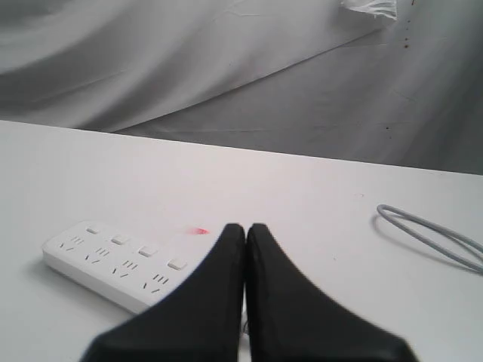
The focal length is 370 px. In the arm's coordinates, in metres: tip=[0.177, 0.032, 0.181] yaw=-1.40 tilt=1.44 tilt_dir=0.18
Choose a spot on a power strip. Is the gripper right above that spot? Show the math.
Power strip: at (133, 271)
Where the gripper would land: below the picture
Error right in the picture ≈ -0.108 m
Error up in the picture ≈ 0.187 m
Picture right, in the arm's axes = (cos(yaw), sin(yaw)) = (cos(-1.40), sin(-1.40)) = (0.170, -0.985)
Picture up, in the arm's axes = (-sin(yaw), cos(yaw)) = (0.985, 0.170)
Move = error right * picture right + error up * picture up = -0.108 * (0.170, -0.985) + 0.187 * (0.985, 0.170) = (0.166, 0.138) m
New position = tip + move = (0.177, 0.032) + (0.166, 0.138) = (0.343, 0.170) m
Distance to move = sqrt(0.166^2 + 0.138^2) = 0.216 m
Lined up (within 0.02 m)? 0.216 >= 0.02, so no
